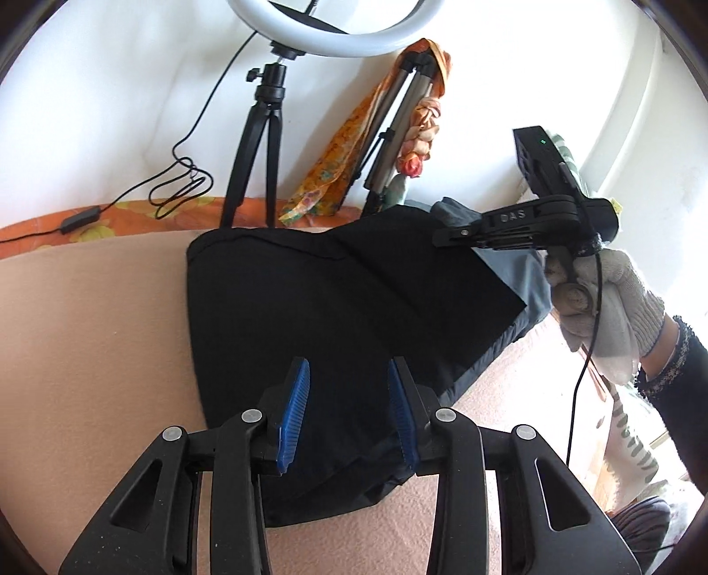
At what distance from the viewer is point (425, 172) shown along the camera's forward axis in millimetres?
506

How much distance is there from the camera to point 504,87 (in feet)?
1.273

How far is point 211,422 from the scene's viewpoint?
151 mm

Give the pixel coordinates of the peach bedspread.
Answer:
[89,332]

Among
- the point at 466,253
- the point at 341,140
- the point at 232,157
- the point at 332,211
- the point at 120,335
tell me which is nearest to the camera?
the point at 120,335

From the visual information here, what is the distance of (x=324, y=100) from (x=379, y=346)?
1.124 ft

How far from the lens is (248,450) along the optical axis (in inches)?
2.40

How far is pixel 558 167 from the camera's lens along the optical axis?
0.516 ft

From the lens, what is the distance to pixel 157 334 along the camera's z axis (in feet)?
0.601

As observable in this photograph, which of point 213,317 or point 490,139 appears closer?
point 213,317

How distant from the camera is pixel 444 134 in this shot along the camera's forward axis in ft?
1.465

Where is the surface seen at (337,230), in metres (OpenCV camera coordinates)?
(-0.015, -0.077, 0.320)

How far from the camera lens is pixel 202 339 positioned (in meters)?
0.182

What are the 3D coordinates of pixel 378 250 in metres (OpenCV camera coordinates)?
(0.030, -0.047, 0.286)

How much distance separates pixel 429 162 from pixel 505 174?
310mm

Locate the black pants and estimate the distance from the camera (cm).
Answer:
(310,310), 21.2 cm

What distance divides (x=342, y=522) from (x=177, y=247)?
0.303 meters

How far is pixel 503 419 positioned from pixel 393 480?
6.67 inches

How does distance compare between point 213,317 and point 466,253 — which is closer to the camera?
point 213,317
